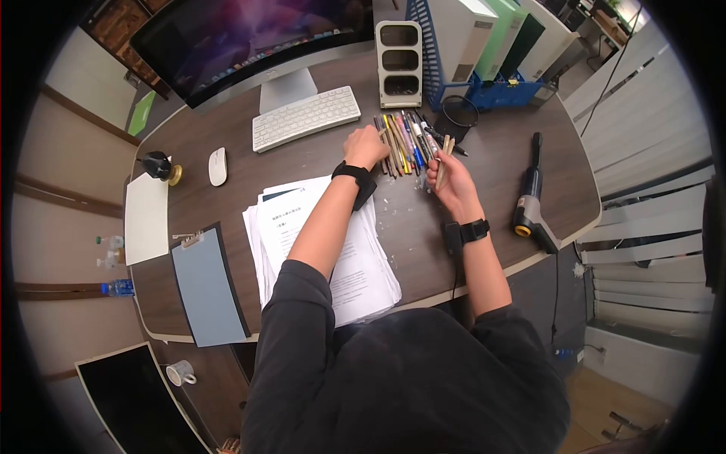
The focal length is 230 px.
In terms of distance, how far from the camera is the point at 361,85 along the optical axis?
54.7 centimetres

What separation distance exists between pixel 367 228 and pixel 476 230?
213mm

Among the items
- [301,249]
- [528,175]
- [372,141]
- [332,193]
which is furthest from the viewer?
[528,175]

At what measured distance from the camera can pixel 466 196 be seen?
15.64 inches

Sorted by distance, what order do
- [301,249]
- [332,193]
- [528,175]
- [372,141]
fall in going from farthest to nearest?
[528,175] → [372,141] → [332,193] → [301,249]

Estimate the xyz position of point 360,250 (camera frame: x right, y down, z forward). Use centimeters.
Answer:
(-1.4, 3.2, 46.3)

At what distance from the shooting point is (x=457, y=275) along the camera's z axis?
0.453 metres

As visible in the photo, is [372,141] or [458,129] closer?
[372,141]

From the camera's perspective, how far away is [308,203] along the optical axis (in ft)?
1.574

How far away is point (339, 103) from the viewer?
0.517 meters

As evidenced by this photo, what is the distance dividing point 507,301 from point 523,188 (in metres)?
0.295

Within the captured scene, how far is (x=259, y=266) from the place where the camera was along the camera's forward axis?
1.596 feet

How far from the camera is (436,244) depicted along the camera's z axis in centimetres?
50.8

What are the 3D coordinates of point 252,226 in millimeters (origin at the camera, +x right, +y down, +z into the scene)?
(-268, -17, 495)

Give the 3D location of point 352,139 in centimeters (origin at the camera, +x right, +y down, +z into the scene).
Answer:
(-3.0, -19.3, 44.6)

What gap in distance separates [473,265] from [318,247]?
278 millimetres

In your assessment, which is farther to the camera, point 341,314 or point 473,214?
point 341,314

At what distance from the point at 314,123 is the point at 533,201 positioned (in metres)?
0.558

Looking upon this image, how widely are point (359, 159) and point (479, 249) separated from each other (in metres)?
0.272

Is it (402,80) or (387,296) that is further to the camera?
(402,80)

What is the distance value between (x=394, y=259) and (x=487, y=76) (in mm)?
489

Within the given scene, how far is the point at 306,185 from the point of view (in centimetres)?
48.9

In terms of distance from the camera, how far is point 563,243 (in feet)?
1.495
